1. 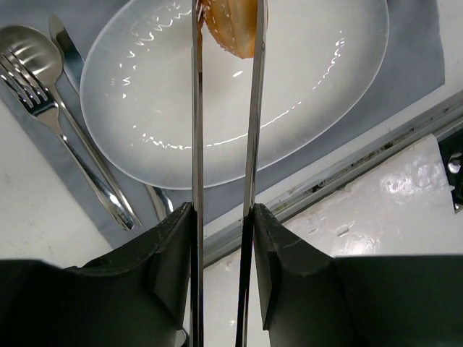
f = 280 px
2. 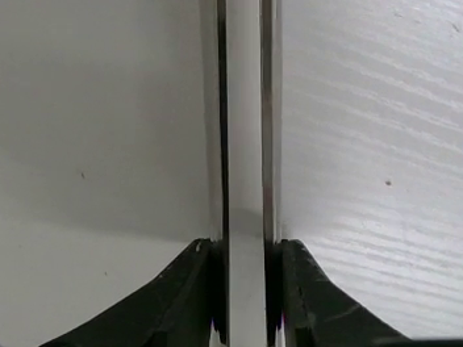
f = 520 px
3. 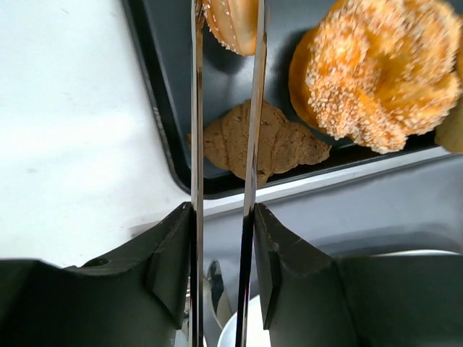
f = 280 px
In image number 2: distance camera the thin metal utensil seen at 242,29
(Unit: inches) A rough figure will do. 5 inches
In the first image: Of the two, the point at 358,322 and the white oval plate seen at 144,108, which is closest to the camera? the point at 358,322
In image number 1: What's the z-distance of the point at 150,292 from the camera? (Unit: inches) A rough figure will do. 3 inches
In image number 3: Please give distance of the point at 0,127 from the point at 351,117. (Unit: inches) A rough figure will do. 12 inches
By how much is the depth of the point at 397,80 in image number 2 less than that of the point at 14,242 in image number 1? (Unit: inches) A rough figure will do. 6 inches
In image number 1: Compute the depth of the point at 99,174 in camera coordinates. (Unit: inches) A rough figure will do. 11 inches
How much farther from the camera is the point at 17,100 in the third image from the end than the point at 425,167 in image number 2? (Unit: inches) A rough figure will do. 4 inches
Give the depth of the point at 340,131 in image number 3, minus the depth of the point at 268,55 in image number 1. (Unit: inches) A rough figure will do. -3 inches
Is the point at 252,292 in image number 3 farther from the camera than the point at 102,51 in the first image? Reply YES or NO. YES
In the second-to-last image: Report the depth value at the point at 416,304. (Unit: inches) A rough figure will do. 6 inches
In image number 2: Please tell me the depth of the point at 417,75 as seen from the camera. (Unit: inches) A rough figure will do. 5 inches
